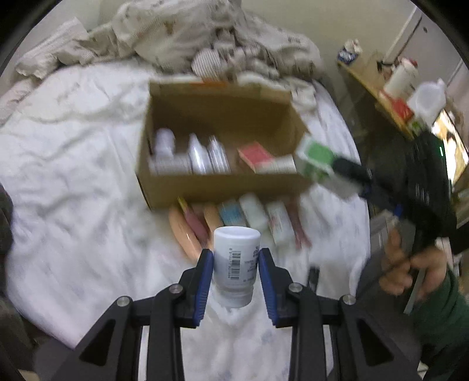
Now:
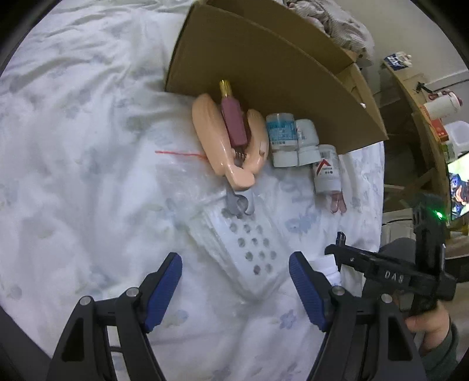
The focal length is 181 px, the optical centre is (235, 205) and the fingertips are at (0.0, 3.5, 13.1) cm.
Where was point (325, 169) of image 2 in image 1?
[276, 226]
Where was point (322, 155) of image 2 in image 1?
[270, 215]
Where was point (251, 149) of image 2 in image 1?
[210, 236]
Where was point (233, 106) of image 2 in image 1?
[192, 217]
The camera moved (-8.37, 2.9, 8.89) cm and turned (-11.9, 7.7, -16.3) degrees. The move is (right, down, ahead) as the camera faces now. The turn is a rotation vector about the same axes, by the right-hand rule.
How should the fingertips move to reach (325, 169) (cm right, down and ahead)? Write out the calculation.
In image 1: (276, 226)
Lens distortion: too large to triangulate
Depth ≈ 19.2 cm
Right of the camera ≈ 10.6 cm
Down from the camera ≈ -4.3 cm
Offset = (right, down, depth) - fingertips = (10.6, -4.3, 19.2) - (0.0, 3.5, 13.1) = (10.6, -7.8, 6.1) cm
Between the fingers? no
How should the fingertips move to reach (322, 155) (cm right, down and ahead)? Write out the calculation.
In image 1: (270, 215)
Lens distortion: too large to triangulate
Depth ≈ 19.4 cm
Right of the camera ≈ 10.4 cm
Down from the camera ≈ -6.1 cm
Offset = (right, down, depth) - fingertips = (10.4, -6.1, 19.4) - (0.0, 3.5, 13.1) = (10.4, -9.6, 6.3) cm
Between the fingers? no
